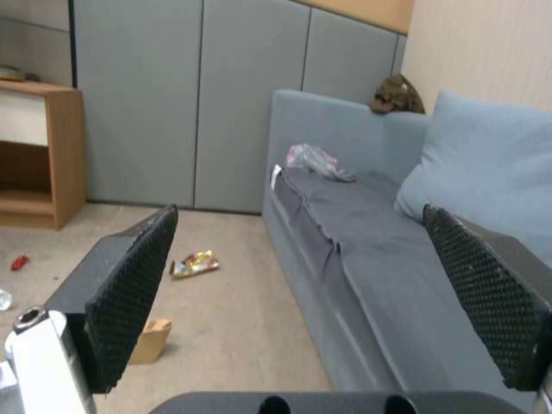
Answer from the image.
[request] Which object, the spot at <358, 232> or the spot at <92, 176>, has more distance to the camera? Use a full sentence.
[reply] Between the spot at <358, 232> and the spot at <92, 176>, the greater distance from the camera belongs to the spot at <92, 176>.
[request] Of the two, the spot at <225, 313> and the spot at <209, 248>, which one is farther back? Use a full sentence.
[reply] From the camera's viewpoint, the farther of the spot at <225, 313> and the spot at <209, 248> is the spot at <209, 248>.
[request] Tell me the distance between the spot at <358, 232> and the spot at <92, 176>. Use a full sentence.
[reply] The actual distance between the spot at <358, 232> and the spot at <92, 176> is close to 1.35 meters.
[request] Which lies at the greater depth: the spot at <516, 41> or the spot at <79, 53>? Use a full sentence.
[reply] Comparing the spot at <516, 41> with the spot at <79, 53>, the object at greater depth is the spot at <79, 53>.
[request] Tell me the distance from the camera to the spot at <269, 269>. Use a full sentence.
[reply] The depth of the spot at <269, 269> is 1.16 meters.
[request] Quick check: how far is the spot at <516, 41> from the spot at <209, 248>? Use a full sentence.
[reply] The 3D distance between the spot at <516, 41> and the spot at <209, 248> comes to 1.35 meters.
